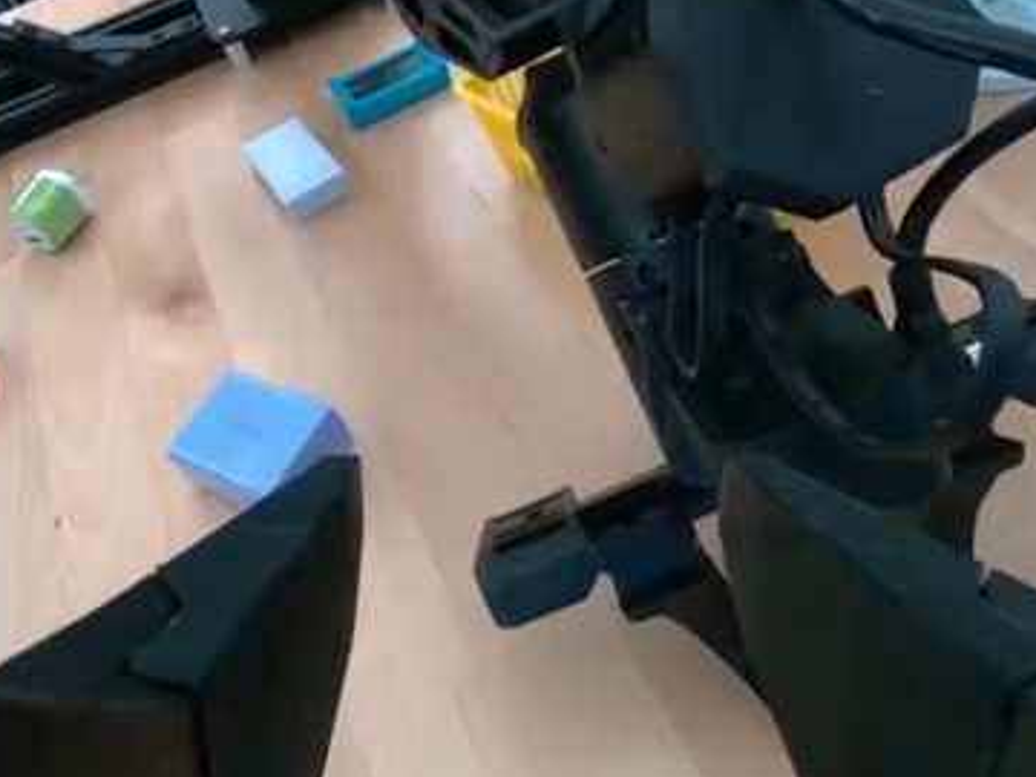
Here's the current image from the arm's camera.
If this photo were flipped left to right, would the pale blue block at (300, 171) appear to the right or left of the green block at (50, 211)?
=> Left.
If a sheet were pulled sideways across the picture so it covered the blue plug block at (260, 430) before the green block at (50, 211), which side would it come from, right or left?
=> Right.
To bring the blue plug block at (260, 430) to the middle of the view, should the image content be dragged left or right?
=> Right.
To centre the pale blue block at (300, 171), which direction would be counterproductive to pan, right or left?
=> Right.
